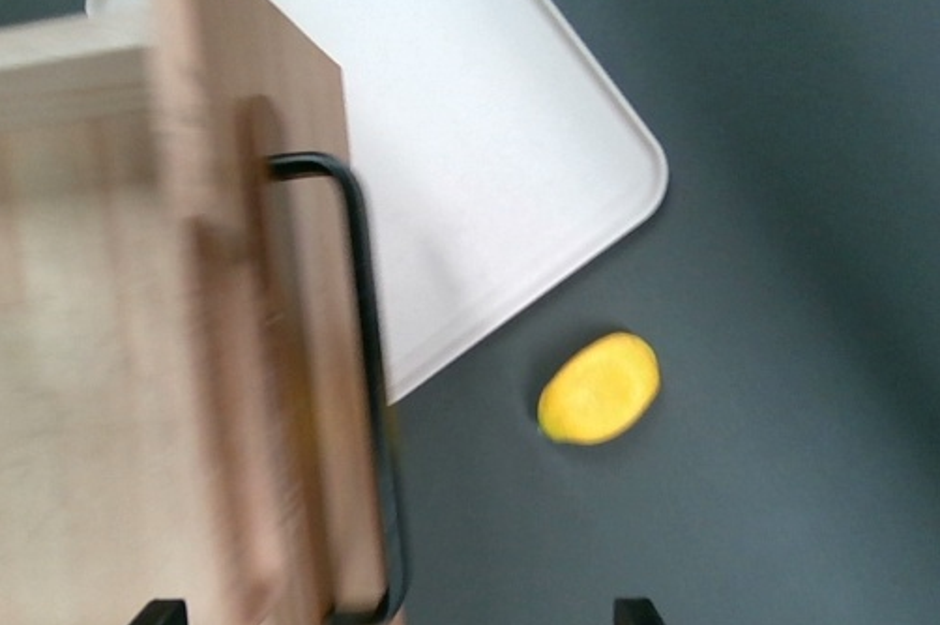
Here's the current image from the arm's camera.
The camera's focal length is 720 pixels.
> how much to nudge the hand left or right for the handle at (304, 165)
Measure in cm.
left: 3.0 cm
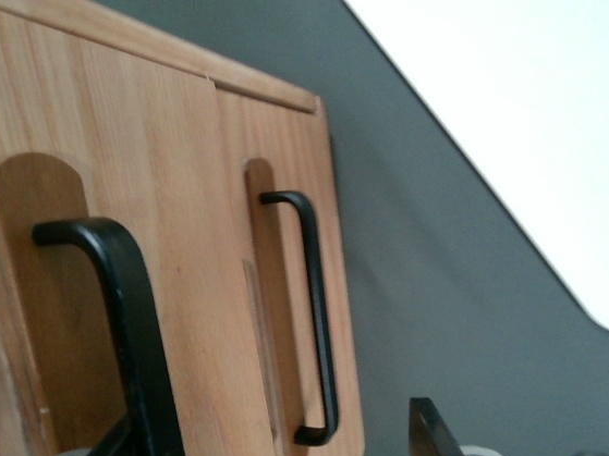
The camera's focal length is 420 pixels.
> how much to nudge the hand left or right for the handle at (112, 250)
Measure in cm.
left: 4.4 cm
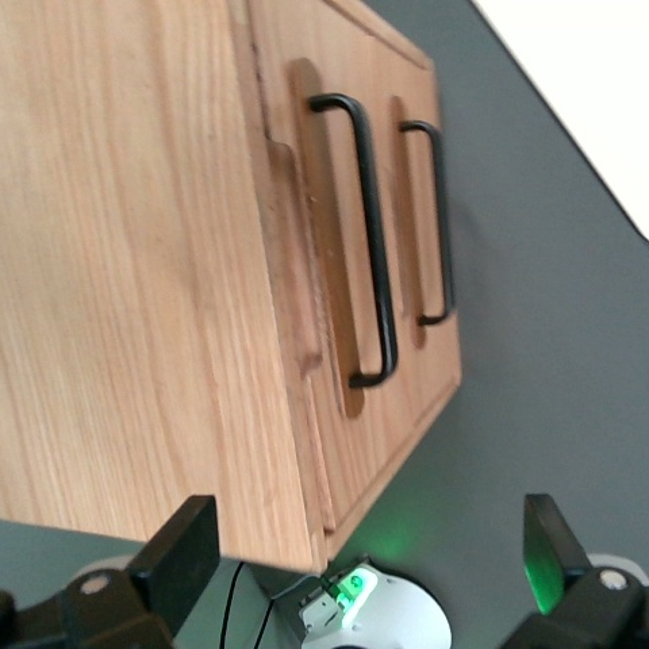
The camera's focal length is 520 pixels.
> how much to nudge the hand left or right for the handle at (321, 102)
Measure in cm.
left: 3.3 cm
